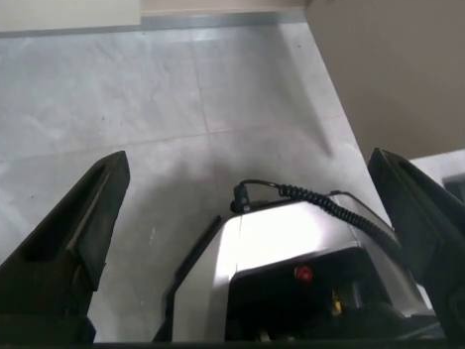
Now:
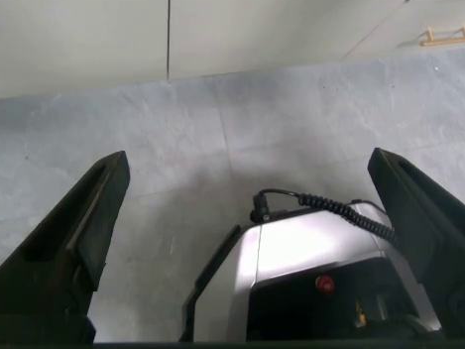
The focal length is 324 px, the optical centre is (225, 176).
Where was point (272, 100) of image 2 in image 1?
[247, 57]
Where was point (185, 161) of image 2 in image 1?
[160, 113]
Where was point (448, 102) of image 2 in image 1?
hidden
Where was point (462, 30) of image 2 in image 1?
out of view
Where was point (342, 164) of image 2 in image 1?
[315, 122]
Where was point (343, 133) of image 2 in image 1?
[316, 92]
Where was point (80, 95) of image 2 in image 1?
[51, 42]
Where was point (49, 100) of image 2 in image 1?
[17, 45]
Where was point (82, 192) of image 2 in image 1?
on the gripper
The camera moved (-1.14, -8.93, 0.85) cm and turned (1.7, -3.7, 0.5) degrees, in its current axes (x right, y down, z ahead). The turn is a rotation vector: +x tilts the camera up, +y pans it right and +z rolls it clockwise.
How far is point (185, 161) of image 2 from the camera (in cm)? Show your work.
Same point in image 1: (160, 113)
Lens distortion: small
Without the rotation = (160, 113) rotated by (-1.7, 3.7, -0.5) degrees = (181, 124)
Disparity in y = 124 - 161 = -37 px
Pixels from centre = 124 - 176 = -52 px
Depth = (focal length × move down - pixels from centre × move ahead) / disparity = (324 × (-8.93) - (-52) × 0.85) / (-37) = (-2893.32 - (-44.2)) / (-37) = -2849.12 / (-37) = 77.0 cm
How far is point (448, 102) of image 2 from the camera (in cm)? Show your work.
Same point in image 1: hidden, so can't triangulate
Estimated depth ≈ 92.8 cm
